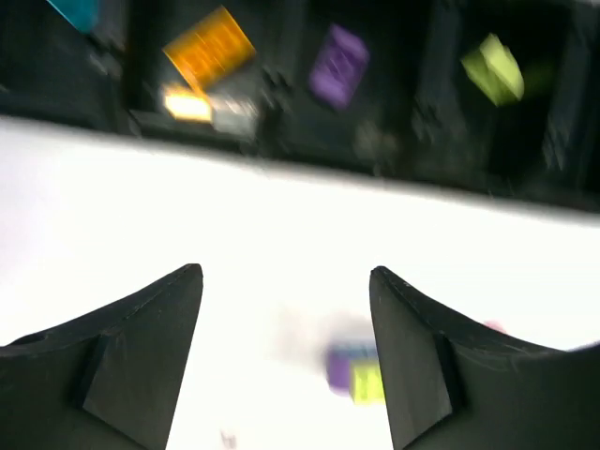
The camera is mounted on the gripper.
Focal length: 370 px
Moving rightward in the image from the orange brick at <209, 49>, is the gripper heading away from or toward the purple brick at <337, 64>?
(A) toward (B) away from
A
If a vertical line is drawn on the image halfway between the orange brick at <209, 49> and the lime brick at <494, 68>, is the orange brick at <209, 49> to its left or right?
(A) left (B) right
A
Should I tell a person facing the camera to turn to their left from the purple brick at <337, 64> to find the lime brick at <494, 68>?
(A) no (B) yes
B
